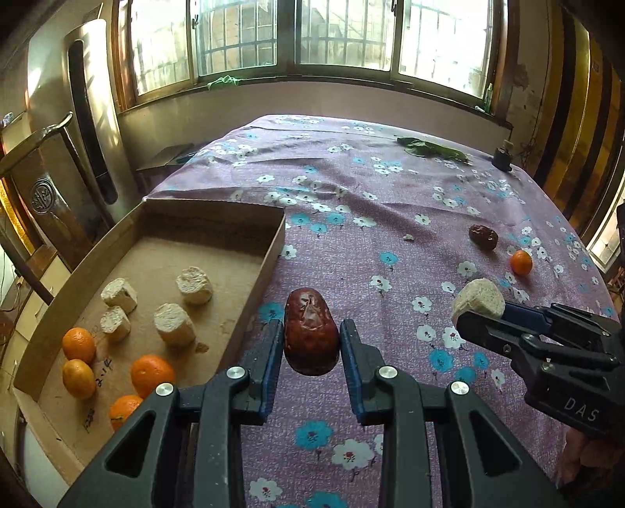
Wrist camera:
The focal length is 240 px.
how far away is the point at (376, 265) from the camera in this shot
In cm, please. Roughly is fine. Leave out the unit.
23
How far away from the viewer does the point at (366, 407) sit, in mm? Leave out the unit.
66
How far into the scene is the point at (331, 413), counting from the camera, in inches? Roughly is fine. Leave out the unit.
5
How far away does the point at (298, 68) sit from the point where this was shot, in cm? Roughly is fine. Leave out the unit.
106
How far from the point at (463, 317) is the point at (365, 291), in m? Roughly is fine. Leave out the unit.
0.10
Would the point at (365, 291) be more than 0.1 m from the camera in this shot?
Yes.
